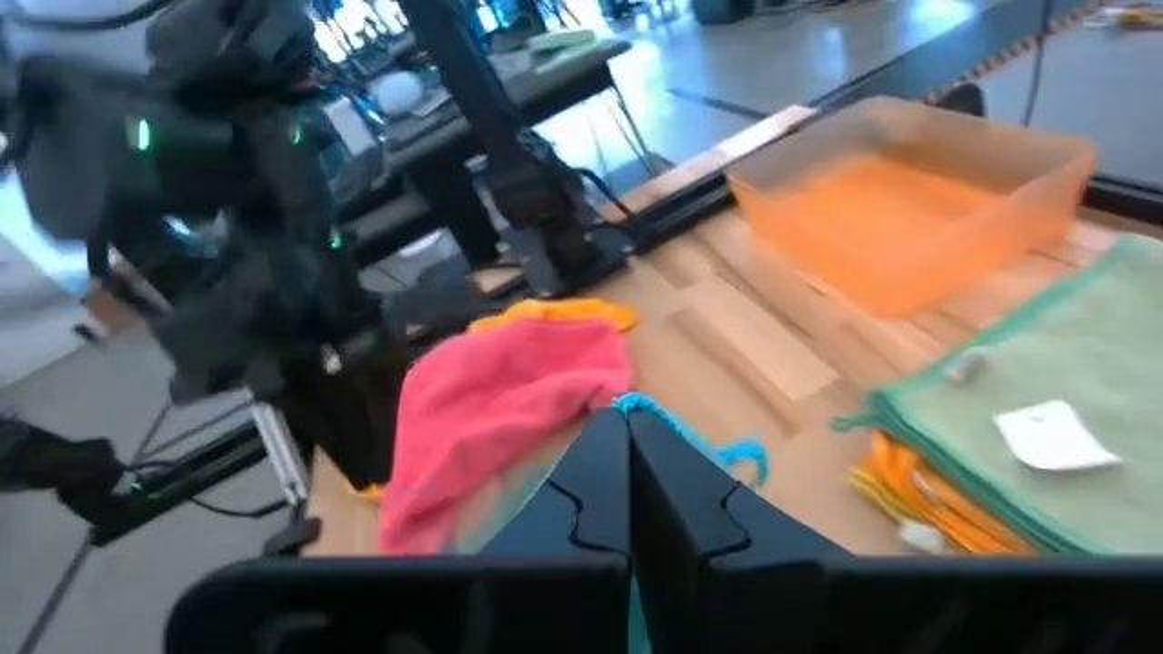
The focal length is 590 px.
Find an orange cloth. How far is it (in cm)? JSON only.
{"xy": [902, 484], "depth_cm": 32.9}
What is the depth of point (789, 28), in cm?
375.2
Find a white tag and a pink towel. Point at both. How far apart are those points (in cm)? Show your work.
White tag: at (1051, 444), depth ≈ 29.7 cm
Pink towel: at (506, 380), depth ≈ 54.8 cm
Offset in the image plane ≈ 30.7 cm
Depth offset = 54.8 - 29.7 = 25.1 cm
Straight-line distance = √(offset in the image plane² + depth offset²) = √(30.7² + 25.1²) = 39.7 cm
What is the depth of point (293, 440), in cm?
64.7
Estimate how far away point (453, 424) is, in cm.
52.3
